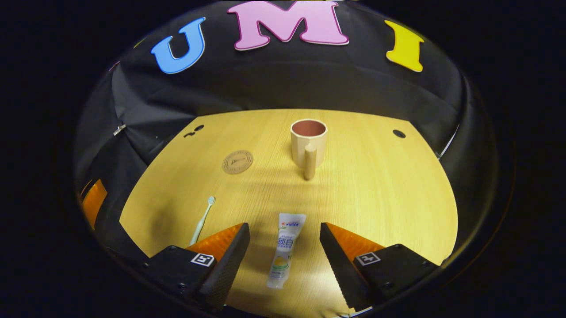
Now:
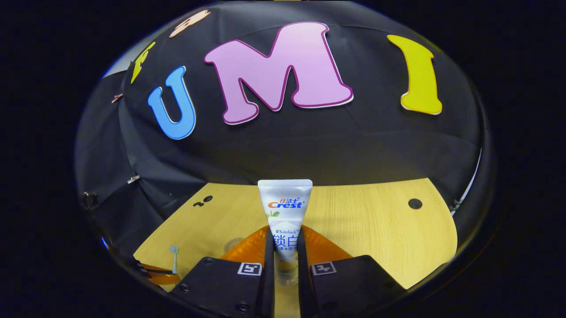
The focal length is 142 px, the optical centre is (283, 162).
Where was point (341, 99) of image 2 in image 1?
[339, 41]
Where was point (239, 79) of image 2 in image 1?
[258, 21]
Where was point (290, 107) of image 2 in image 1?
[297, 41]
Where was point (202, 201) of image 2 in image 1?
[193, 131]
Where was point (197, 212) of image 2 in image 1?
[187, 143]
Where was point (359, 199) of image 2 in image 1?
[347, 122]
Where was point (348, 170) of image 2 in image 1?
[338, 97]
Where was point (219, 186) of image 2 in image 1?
[209, 117]
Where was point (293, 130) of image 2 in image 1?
[296, 57]
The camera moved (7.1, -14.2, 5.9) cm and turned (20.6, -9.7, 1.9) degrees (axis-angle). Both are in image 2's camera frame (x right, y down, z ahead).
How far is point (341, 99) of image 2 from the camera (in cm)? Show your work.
Match in image 1: (339, 41)
Lens distortion: too large to triangulate
Depth by eye ≈ 28.7 cm
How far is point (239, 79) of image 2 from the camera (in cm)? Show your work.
Match in image 1: (258, 21)
Lens distortion: too large to triangulate
Depth by eye ≈ 30.2 cm
